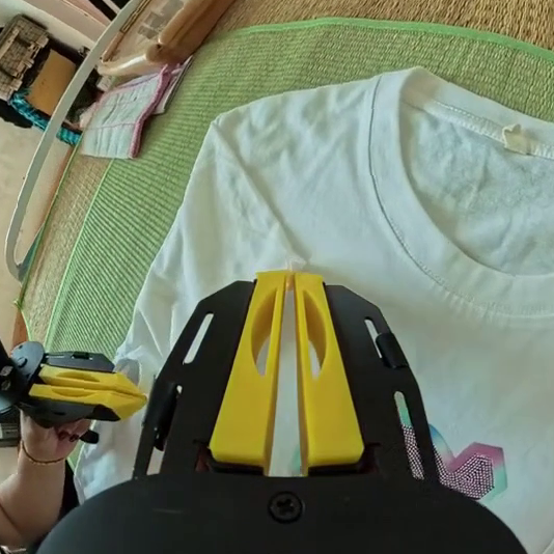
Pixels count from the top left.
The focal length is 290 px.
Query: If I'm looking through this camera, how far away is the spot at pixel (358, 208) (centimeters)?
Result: 18.8 cm
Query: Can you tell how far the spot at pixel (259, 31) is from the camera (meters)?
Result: 0.284 m
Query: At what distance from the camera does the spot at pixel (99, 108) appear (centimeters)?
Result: 51.4 cm
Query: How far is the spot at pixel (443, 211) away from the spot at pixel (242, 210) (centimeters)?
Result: 15.8 cm
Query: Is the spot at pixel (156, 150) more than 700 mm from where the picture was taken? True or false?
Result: false
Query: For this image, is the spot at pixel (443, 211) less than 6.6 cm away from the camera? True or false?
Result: false
